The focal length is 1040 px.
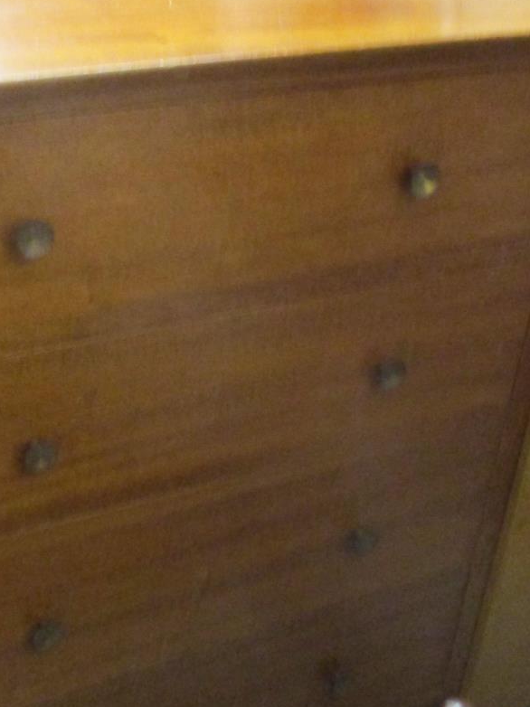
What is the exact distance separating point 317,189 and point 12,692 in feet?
1.66

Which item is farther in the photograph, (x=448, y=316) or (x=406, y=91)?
(x=448, y=316)

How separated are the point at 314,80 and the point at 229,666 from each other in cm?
58

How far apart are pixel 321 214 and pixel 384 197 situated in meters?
0.06

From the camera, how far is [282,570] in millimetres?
987

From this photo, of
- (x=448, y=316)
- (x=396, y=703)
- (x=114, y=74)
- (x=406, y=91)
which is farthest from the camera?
(x=396, y=703)

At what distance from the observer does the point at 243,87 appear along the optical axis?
70 cm

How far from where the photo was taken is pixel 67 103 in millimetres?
653

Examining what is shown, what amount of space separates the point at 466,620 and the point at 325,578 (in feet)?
0.72

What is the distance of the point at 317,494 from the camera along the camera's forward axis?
95cm

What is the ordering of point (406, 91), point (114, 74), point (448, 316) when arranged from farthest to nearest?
1. point (448, 316)
2. point (406, 91)
3. point (114, 74)

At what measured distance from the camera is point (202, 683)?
1.02m

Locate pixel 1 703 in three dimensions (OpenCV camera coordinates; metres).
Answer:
(-0.23, 0.30, 0.90)

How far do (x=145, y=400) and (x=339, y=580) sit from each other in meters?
0.33

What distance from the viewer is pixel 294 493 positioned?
940 mm

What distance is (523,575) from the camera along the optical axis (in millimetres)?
1135

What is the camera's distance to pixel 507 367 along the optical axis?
38.4 inches

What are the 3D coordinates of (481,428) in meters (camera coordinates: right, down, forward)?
(0.20, 0.07, 1.01)

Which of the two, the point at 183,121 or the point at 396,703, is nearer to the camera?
the point at 183,121

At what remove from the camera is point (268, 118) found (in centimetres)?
73

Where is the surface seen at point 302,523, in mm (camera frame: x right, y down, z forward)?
(34, 155, 965)

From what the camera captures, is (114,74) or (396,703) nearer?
(114,74)

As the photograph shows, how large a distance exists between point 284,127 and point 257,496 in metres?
0.34
